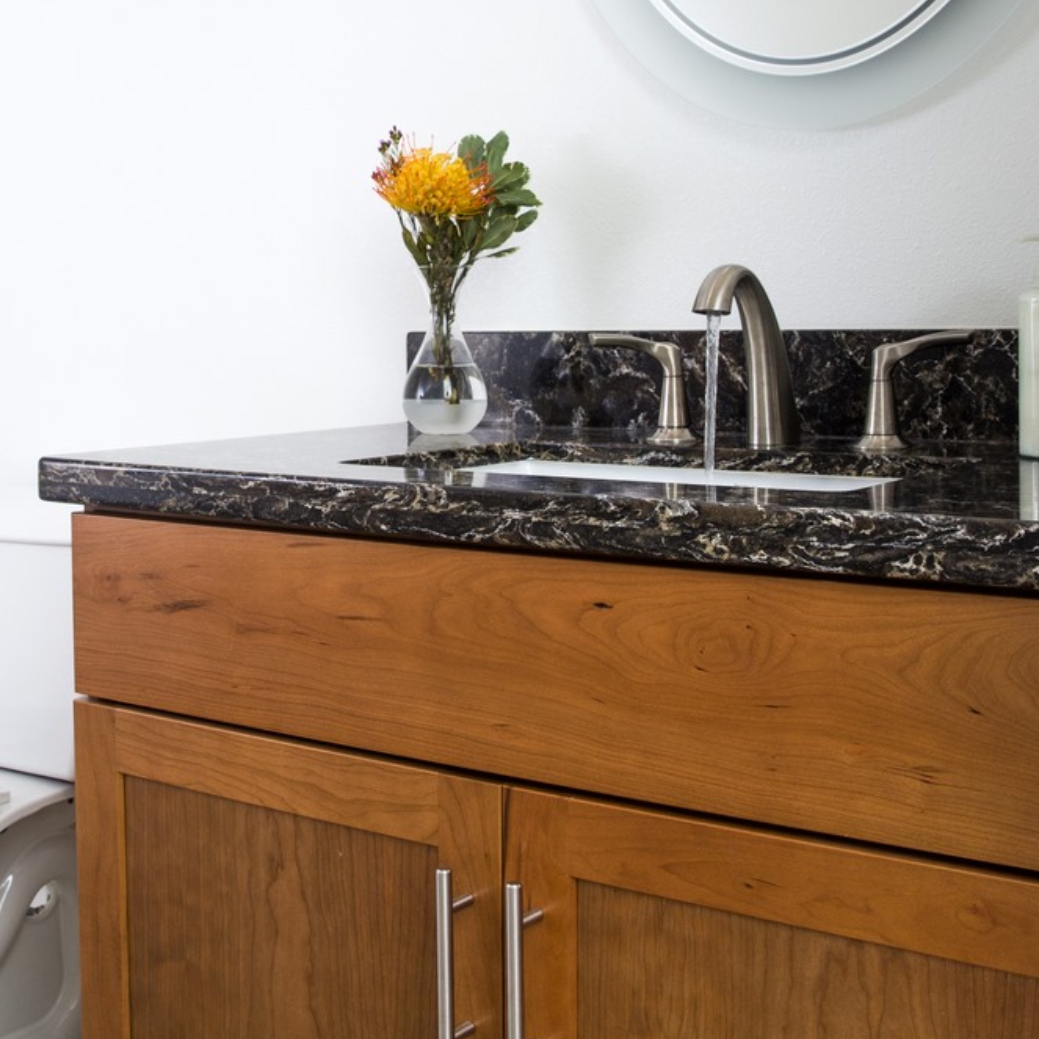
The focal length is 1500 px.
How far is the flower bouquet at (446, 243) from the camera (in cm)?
148.1
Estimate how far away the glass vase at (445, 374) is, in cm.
146.6
